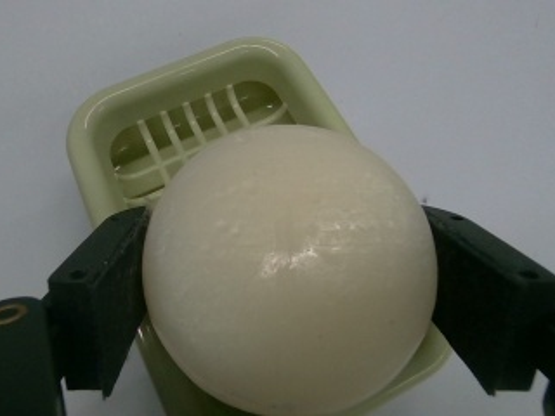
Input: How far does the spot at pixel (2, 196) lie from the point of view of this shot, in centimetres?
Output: 13.7 cm
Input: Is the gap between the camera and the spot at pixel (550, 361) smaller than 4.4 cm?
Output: no
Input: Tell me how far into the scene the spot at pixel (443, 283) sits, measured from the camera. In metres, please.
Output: 0.087 m
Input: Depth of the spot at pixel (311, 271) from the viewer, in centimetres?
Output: 7.1 cm
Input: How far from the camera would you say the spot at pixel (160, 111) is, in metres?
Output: 0.131 m
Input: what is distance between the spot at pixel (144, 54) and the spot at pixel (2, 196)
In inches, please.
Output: 3.4 in
